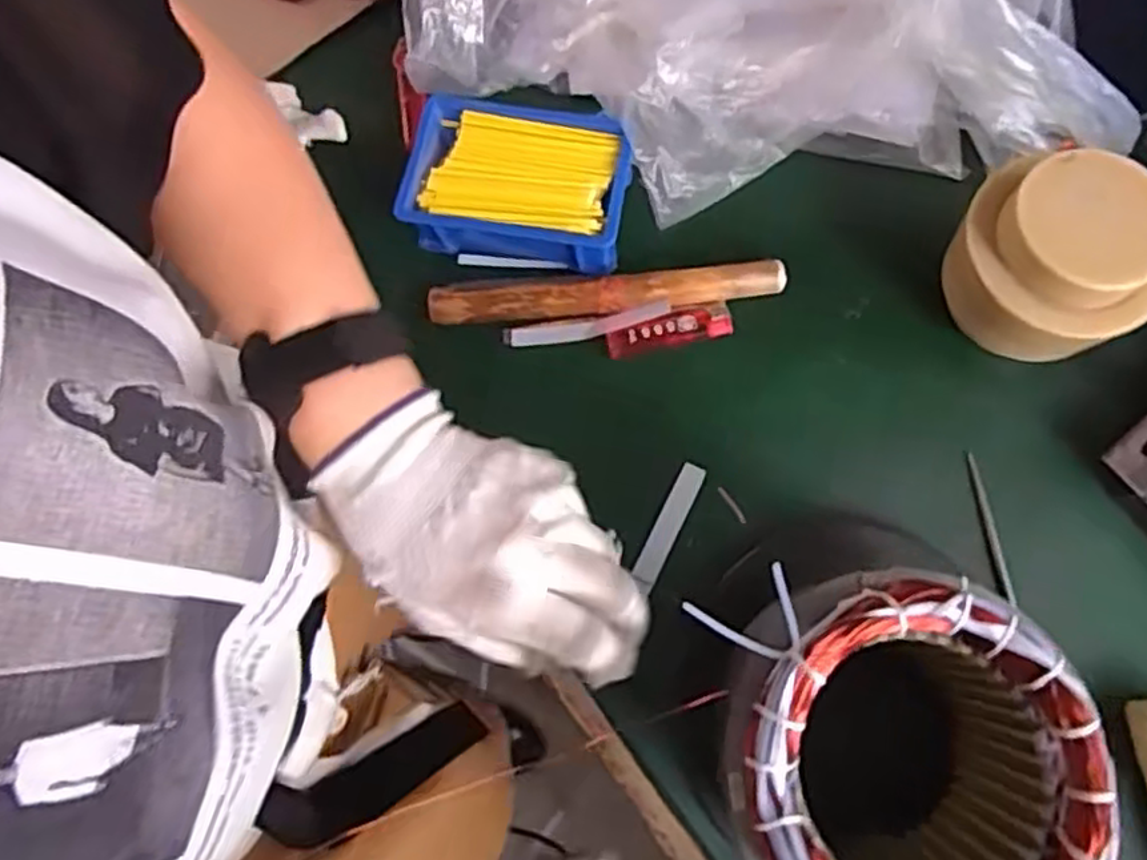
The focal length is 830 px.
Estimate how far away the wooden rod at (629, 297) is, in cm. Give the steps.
Opposite edges: (427, 308), (787, 282)
Actual span ≈ 24.2 cm
Span in the image = sqrt((787 - 427)^2 + (308 - 282)^2) = 361 px
Distance = focal length * actual span / span in the image = 830 * 24.2 / 361 = 55.6 cm
